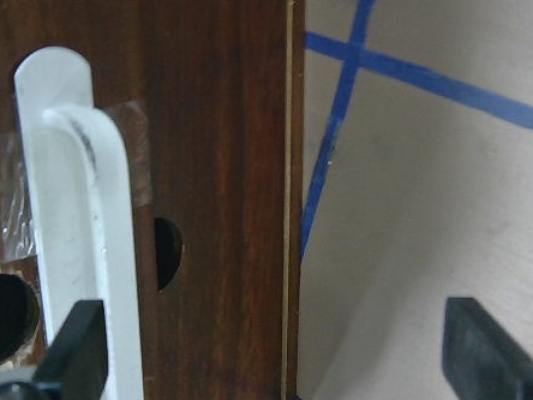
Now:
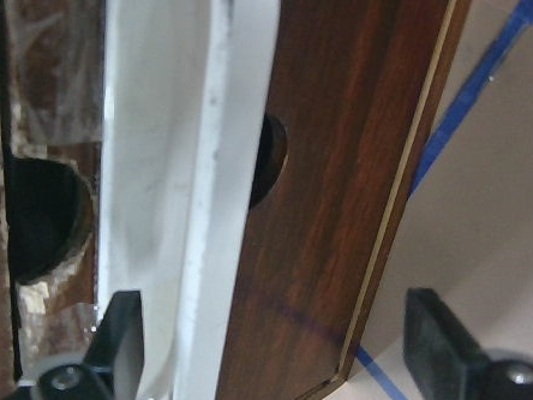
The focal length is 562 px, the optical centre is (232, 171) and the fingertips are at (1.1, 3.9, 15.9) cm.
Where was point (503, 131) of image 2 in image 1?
[347, 198]
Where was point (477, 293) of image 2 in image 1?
[364, 326]
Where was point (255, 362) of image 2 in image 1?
out of view
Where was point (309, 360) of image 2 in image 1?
out of view
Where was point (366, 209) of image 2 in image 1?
[265, 276]
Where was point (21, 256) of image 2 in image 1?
out of view
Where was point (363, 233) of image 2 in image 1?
[268, 296]
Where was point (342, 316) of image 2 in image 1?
[271, 370]
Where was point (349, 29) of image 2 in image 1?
[209, 149]
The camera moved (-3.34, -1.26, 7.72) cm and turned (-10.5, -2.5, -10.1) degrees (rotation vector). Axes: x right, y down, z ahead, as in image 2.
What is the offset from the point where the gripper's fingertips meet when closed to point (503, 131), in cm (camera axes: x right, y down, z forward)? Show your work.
In image 1: (347, 198)
Lens distortion: small
Corrected for the turn = (347, 198) rotated by (10.5, 2.5, 10.1) degrees = (376, 117)
Parallax in x = 376 - 503 = -127 px
Pixels from centre = 376 - 232 = 144 px
Depth = (focal length · move right - pixels from centre · move ahead) / parallax = (562 · (-3.34) - 144 · 7.72) / (-127) = (-1877.08 - 1111.68) / (-127) = -2988.76 / (-127) = 23.5 cm
Right of the camera = (x - centre x) · depth / focal length = (503 - 232) · 23.5 / 562 = 11.3 cm
Down from the camera = (y - centre y) · depth / focal length = (131 - 171) · 23.5 / 562 = -1.7 cm
From the fingertips = (right, down, depth) - fingertips = (11.3, -1.7, 23.5) - (1.1, 3.9, 15.9) = (10.2, -5.6, 7.6) cm
Between the fingers? no
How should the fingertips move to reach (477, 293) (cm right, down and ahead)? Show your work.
In image 1: (364, 326)
Lens distortion: small
Corrected for the turn = (364, 326) rotated by (10.5, 2.5, 10.1) degrees = (365, 243)
Parallax in x = 365 - 477 = -112 px
Pixels from centre = 365 - 232 = 133 px
Depth = (focal length · move right - pixels from centre · move ahead) / parallax = (562 · (-3.34) - 133 · 7.72) / (-112) = (-1877.08 - 1026.76) / (-112) = -2903.84 / (-112) = 25.9 cm
Right of the camera = (x - centre x) · depth / focal length = (477 - 232) · 25.9 / 562 = 11.3 cm
Down from the camera = (y - centre y) · depth / focal length = (293 - 171) · 25.9 / 562 = 5.6 cm
From the fingertips = (right, down, depth) - fingertips = (11.3, 5.6, 25.9) - (1.1, 3.9, 15.9) = (10.2, 1.7, 10.0) cm
Between the fingers? no
